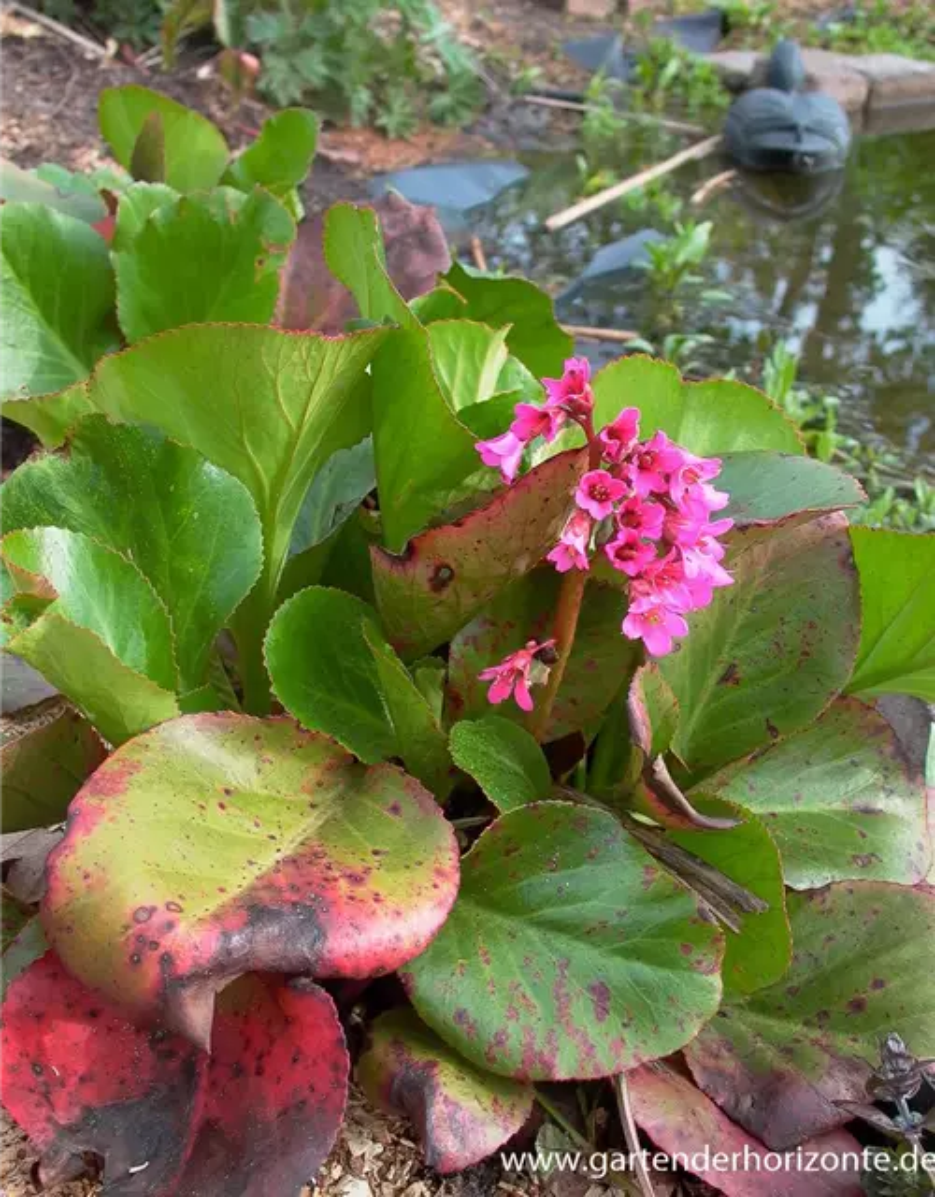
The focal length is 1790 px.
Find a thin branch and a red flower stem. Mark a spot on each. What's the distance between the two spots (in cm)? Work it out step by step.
Thin branch: at (619, 113), depth ≈ 203.1 cm
Red flower stem: at (563, 614), depth ≈ 79.3 cm
Gap across the image ≈ 57.2 cm
Depth gap = 203.1 - 79.3 = 123.8 cm
Total distance = √(gap across the image² + depth gap²) = √(57.2² + 123.8²) = 136.4 cm
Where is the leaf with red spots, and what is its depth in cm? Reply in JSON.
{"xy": [242, 866], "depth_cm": 75.4}
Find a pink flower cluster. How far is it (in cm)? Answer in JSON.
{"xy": [631, 507], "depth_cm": 75.8}
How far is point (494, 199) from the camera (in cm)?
174.8
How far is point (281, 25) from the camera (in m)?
1.748
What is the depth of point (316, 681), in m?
0.834
